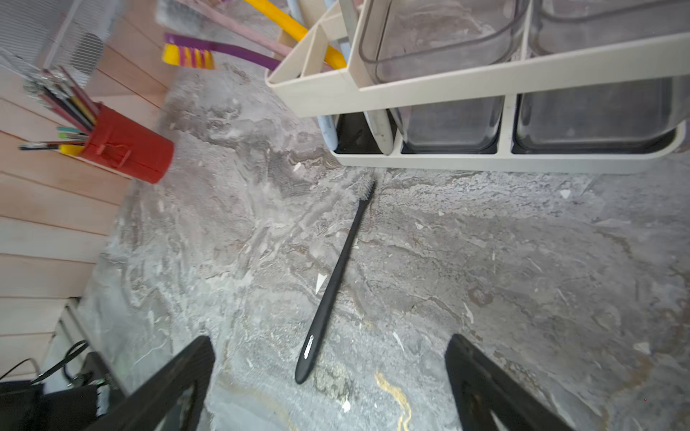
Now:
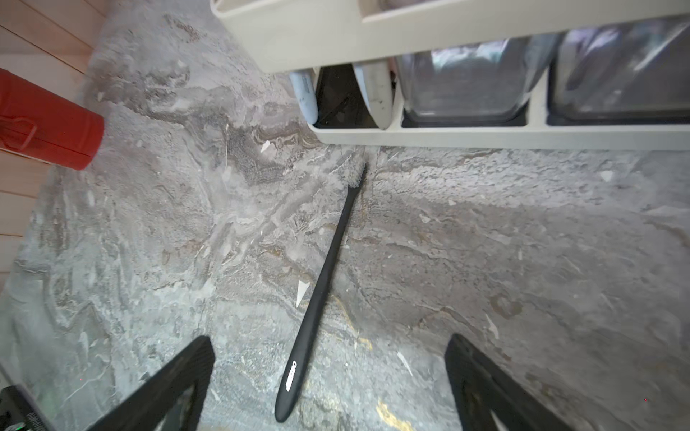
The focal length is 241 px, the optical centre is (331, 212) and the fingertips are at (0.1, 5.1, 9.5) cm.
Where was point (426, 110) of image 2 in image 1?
[419, 141]
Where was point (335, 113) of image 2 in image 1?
[351, 142]
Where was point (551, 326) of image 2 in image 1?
[515, 313]
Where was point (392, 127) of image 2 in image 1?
[394, 153]
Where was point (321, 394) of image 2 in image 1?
[331, 364]
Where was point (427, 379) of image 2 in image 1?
[415, 354]
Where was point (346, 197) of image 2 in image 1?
[358, 208]
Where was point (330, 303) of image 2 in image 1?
[342, 292]
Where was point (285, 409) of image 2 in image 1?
[303, 374]
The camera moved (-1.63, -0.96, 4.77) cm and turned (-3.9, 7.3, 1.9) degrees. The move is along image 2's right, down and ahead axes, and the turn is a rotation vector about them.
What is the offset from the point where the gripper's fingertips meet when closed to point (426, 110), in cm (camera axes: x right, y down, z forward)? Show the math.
Match in image 1: (419, 141)
Lens distortion: small
Corrected for the turn = (419, 141) rotated by (3.9, -7.3, -1.9) degrees = (385, 123)
Disparity in x = 385 - 426 = -41 px
Pixels from centre = 385 - 331 = 54 px
Depth = (focal length * move right - pixels from centre * move ahead) / disparity = (241 * (-1.63) - 54 * 4.77) / (-41) = (-392.83 - 257.58) / (-41) = -650.41 / (-41) = 15.9 cm
Right of the camera ≈ 6.3 cm
Down from the camera ≈ -6.3 cm
Offset = (right, down, depth) - fingertips = (6.3, -6.3, 15.9) - (0.1, 5.1, 9.5) = (6.2, -11.4, 6.4) cm
Between the fingers? no
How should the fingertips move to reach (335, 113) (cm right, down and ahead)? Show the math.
Match in image 1: (351, 142)
Lens distortion: small
Corrected for the turn = (351, 142) rotated by (3.9, -7.3, -1.9) degrees = (318, 124)
Disparity in x = 318 - 335 = -17 px
Pixels from centre = 318 - 331 = -13 px
Depth = (focal length * move right - pixels from centre * move ahead) / disparity = (241 * (-1.63) - (-13) * 4.77) / (-17) = (-392.83 - (-62.01)) / (-17) = -330.82 / (-17) = 19.5 cm
Right of the camera ≈ 0.4 cm
Down from the camera ≈ -7.5 cm
Offset = (right, down, depth) - fingertips = (0.4, -7.5, 19.5) - (0.1, 5.1, 9.5) = (0.3, -12.6, 10.0) cm
Between the fingers? no
